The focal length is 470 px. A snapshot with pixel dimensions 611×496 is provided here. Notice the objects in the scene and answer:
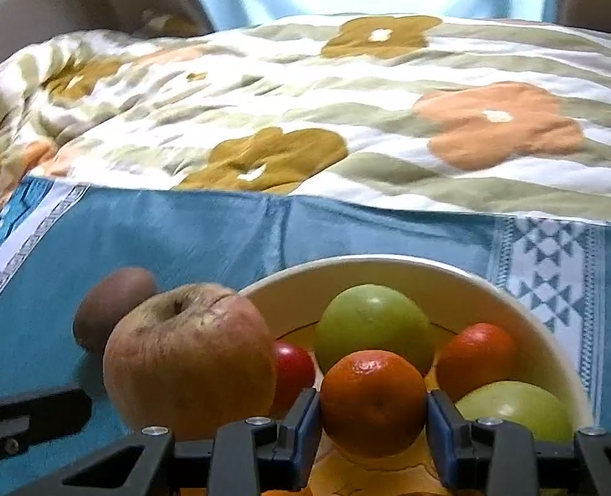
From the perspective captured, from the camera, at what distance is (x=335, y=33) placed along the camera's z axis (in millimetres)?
1094

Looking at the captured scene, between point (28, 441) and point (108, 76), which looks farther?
point (108, 76)

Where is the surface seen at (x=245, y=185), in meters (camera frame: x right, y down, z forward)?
(-0.092, -0.096, 0.719)

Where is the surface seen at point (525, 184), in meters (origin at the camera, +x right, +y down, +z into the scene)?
(0.295, -0.091, 0.590)

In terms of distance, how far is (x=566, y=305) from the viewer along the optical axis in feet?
0.747

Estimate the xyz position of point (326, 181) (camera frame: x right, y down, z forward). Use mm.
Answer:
(29, -94, 668)

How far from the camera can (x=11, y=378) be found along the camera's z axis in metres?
0.285

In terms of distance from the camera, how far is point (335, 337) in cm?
19.9

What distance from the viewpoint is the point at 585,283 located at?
231 millimetres

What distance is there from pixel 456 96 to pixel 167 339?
74.5 centimetres

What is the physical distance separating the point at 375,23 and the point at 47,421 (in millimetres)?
1154

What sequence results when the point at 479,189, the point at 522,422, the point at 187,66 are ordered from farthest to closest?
the point at 187,66 > the point at 479,189 > the point at 522,422

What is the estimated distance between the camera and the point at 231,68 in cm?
107.1

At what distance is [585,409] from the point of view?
15.2 cm

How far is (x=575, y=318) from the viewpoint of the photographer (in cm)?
22.0

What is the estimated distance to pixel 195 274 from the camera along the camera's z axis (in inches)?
12.31

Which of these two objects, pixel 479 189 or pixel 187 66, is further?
pixel 187 66

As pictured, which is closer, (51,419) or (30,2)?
(51,419)

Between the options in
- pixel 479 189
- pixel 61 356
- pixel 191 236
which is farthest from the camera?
pixel 479 189

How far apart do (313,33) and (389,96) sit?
44.7 centimetres

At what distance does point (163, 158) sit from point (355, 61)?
448 millimetres

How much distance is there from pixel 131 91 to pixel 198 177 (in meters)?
0.501

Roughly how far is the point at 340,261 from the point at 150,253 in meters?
0.166
